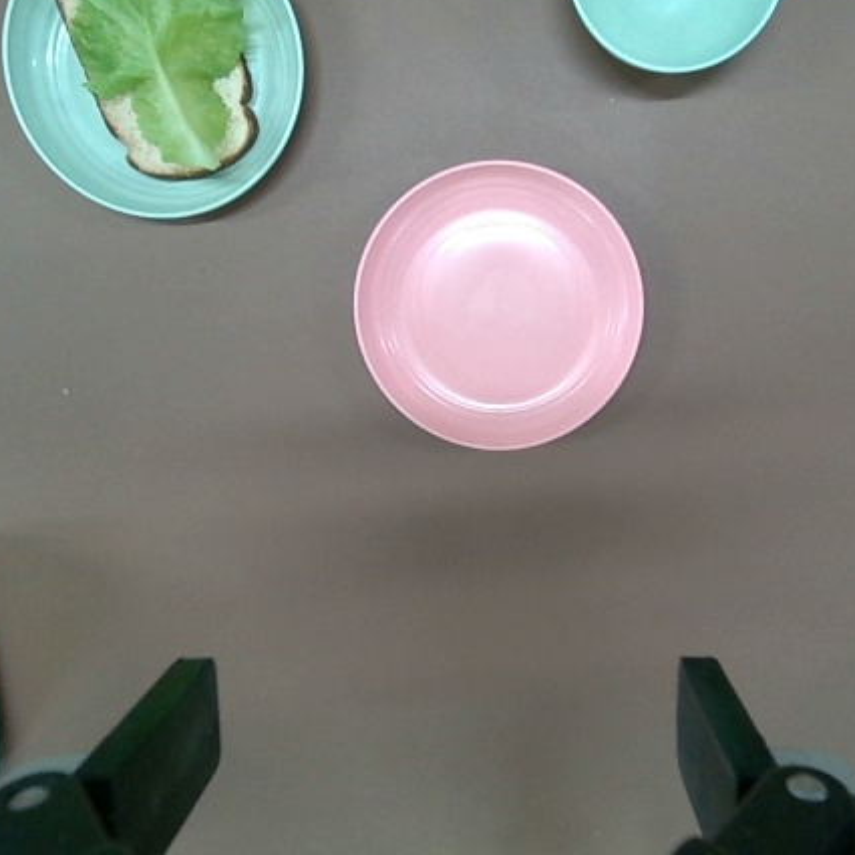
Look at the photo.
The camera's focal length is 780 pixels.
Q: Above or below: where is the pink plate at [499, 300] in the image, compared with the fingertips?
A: Above
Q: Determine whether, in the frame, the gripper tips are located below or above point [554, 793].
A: Above
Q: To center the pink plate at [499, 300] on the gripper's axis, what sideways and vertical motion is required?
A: 0.010 m right, 0.084 m up
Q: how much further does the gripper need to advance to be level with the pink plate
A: Approx. 0.395 m
